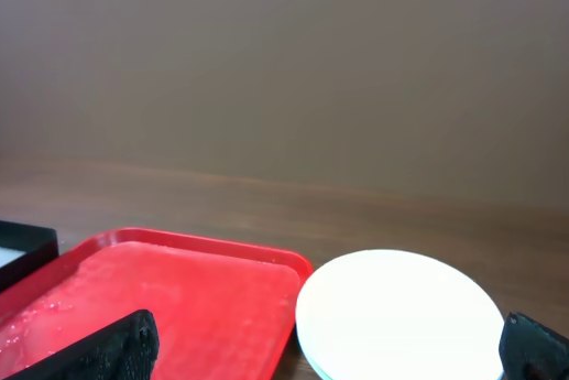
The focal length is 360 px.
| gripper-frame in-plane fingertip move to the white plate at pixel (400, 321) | 0.068 m to the right and 0.183 m down. |
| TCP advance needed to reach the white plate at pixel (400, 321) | 0.194 m. |
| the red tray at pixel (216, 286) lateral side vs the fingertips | Left. |
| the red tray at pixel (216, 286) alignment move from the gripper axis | 0.125 m to the left and 0.179 m down. |
